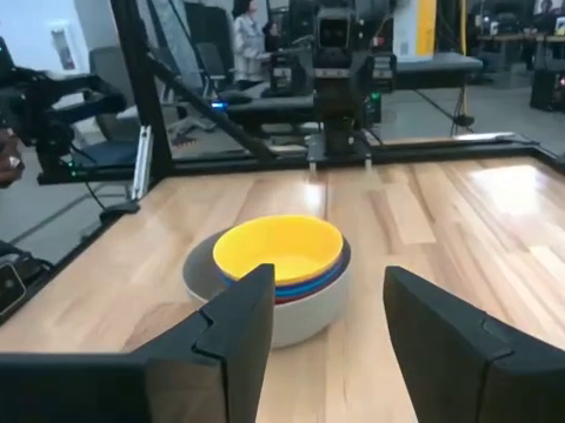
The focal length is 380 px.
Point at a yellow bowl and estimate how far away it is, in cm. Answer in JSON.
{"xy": [288, 241], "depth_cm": 39.1}
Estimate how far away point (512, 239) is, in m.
0.461
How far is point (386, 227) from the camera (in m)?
0.513
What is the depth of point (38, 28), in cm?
378.7
